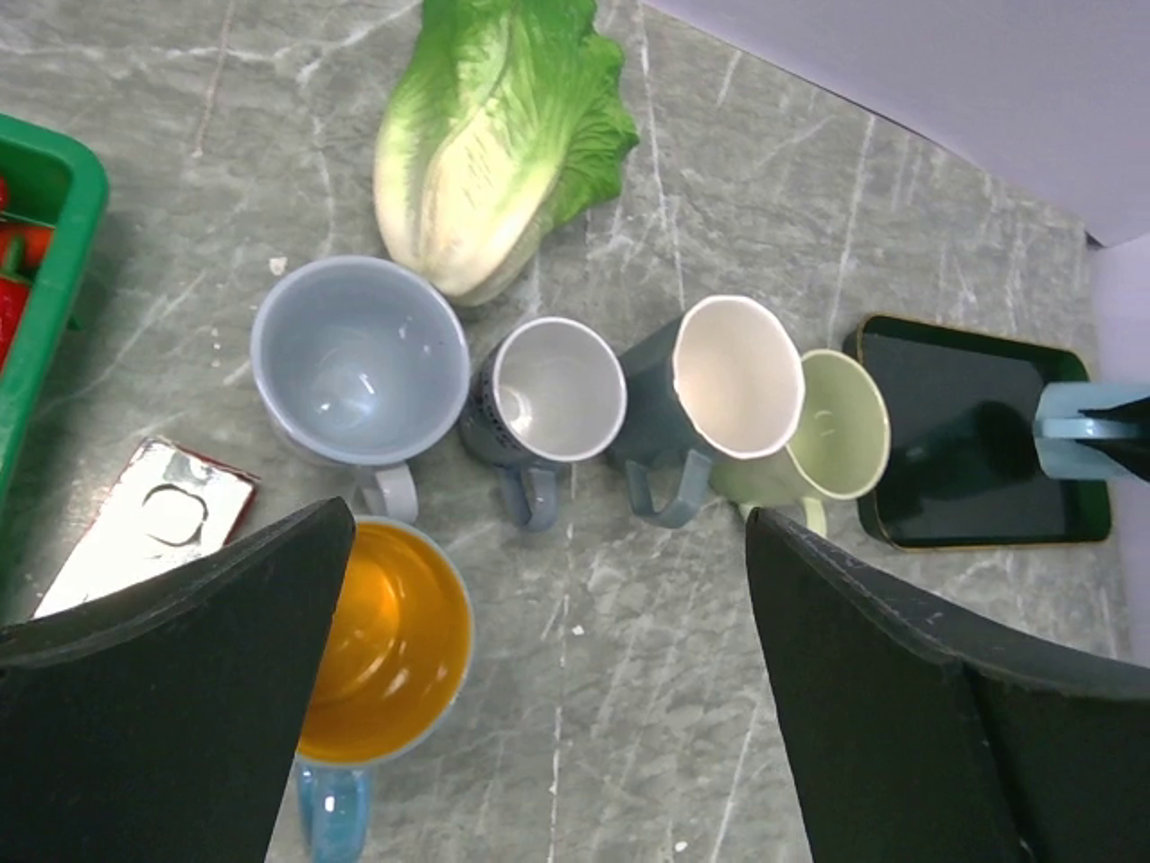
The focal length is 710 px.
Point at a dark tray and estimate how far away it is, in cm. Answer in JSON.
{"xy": [964, 484], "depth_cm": 58.3}
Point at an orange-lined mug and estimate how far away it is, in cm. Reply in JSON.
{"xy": [401, 642], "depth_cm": 28.2}
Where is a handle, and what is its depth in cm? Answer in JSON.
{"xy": [333, 791], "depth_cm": 24.3}
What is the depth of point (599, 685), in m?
0.406
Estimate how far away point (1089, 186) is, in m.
0.697
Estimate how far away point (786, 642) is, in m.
0.120
